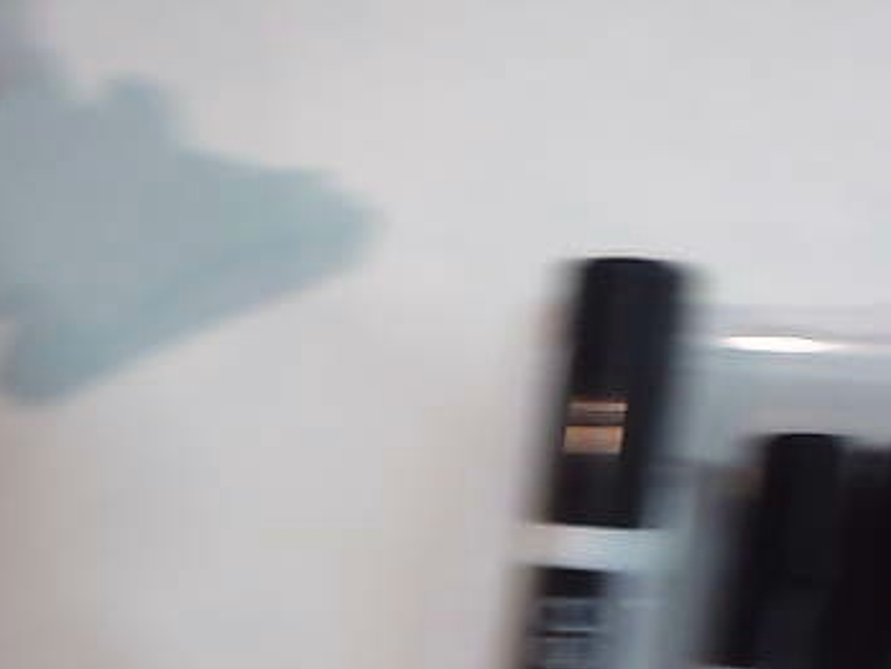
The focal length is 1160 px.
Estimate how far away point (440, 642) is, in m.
0.173
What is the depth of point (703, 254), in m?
0.178
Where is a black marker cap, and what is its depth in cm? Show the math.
Location: (624, 310)
Opposite edges: (595, 525), (633, 260)
Apparent span = sqrt((633 - 595)^2 + (525 - 260)^2) = 268 px
Physical span ≈ 3.7 cm
Depth = focal length * physical span / apparent span = 1160 * 3.7 / 268 = 16.0 cm
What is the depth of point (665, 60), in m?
0.191
